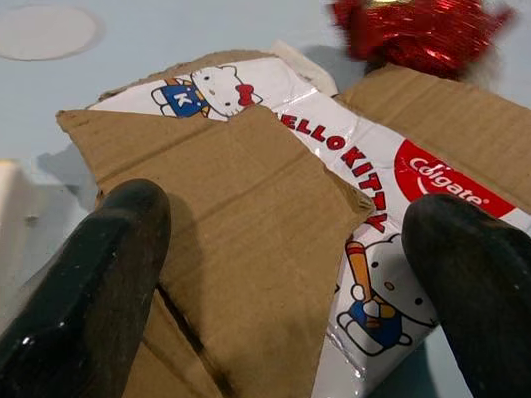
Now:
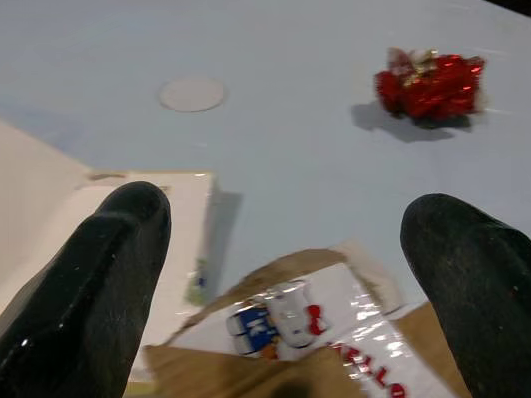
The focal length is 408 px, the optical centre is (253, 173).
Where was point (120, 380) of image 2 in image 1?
on the gripper
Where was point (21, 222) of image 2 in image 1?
out of view
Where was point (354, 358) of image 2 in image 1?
moved
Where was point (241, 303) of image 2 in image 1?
moved
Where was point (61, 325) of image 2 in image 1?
on the gripper
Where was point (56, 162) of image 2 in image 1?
out of view
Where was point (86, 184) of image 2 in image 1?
out of view
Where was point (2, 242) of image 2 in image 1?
out of view
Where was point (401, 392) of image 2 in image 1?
moved
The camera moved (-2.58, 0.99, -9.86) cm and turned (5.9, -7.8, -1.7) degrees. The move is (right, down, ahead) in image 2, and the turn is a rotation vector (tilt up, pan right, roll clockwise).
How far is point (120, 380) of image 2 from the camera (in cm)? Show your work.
Same point in image 1: it moves with the camera, so can't triangulate
Estimated depth: about 7.2 cm
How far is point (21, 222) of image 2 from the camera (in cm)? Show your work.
Same point in image 1: out of view, so can't triangulate
Estimated depth: about 18.2 cm
